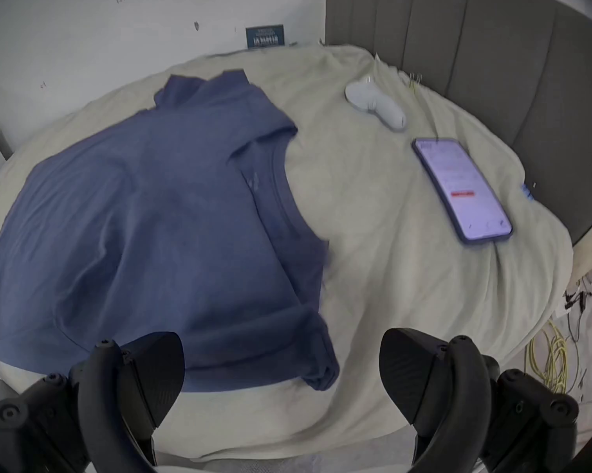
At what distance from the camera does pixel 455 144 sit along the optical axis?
246mm

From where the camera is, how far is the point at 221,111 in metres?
0.300

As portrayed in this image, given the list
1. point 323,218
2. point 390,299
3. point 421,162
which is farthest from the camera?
point 421,162

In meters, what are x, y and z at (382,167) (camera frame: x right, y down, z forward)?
(0.097, -0.076, 0.230)

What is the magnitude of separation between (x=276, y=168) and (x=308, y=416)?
22.1cm

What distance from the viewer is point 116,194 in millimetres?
205

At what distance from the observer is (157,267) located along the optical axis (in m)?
0.162

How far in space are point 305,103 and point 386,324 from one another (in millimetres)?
318

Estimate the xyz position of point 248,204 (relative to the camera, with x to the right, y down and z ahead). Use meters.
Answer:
(-0.042, -0.028, 0.194)

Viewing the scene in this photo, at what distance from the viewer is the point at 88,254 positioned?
16.0cm

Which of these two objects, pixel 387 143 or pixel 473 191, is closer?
pixel 473 191

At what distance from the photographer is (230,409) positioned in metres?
0.116

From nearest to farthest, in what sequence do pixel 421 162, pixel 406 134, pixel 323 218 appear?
pixel 323 218 → pixel 421 162 → pixel 406 134

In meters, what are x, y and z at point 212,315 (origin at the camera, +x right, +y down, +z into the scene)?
(-0.059, 0.057, 0.145)

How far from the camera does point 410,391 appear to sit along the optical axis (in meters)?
0.084

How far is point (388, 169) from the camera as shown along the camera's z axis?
9.00 inches

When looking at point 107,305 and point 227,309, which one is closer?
point 227,309

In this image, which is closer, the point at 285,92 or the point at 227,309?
the point at 227,309

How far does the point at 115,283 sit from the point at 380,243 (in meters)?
0.232

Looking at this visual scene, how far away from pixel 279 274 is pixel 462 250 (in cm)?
16.8

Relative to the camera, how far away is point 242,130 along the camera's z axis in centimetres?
26.4

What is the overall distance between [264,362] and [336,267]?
86 millimetres

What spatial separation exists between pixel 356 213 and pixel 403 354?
5.00 inches
